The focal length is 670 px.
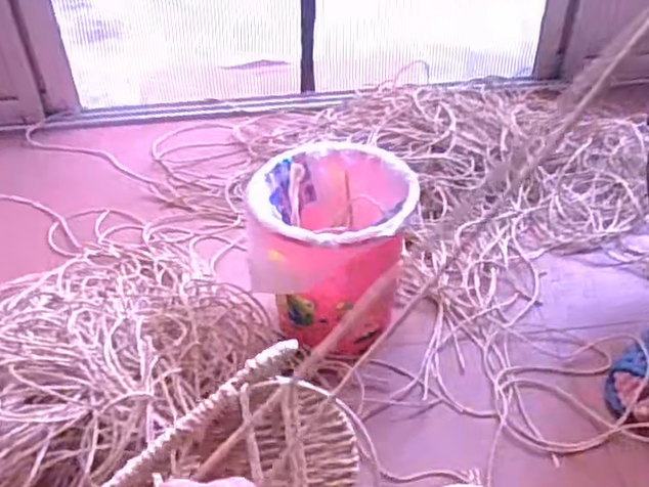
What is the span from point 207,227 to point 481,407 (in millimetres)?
610

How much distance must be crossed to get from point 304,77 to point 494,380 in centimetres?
90.1

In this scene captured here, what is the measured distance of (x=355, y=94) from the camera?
5.166ft

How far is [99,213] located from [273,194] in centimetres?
49.0

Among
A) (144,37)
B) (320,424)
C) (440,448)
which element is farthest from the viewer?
(144,37)

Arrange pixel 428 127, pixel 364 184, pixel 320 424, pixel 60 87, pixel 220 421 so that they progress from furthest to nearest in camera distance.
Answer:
pixel 60 87, pixel 428 127, pixel 364 184, pixel 320 424, pixel 220 421

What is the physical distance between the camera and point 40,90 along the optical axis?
1499 millimetres

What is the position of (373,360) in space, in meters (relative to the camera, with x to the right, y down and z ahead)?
(0.074, 0.179, 1.017)

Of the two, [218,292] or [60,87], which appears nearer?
[218,292]

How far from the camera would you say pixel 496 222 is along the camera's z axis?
49.17 inches

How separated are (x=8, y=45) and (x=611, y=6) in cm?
129.9

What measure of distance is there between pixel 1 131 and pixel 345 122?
0.795 m

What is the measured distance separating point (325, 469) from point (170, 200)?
0.954m

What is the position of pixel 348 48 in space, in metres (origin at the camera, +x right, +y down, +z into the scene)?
(0.078, -0.634, 2.167)

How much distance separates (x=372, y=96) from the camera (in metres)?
1.534

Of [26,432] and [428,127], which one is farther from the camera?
[428,127]

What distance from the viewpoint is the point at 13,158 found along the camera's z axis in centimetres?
151.1

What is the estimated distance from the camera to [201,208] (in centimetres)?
132.9

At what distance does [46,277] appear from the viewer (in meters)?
1.071

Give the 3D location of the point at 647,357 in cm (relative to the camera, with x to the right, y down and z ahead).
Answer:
(47.2, 16.7, 97.3)

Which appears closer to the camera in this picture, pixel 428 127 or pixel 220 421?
pixel 220 421

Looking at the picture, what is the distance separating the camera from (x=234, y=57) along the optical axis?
2.318m

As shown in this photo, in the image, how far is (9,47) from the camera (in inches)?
55.55
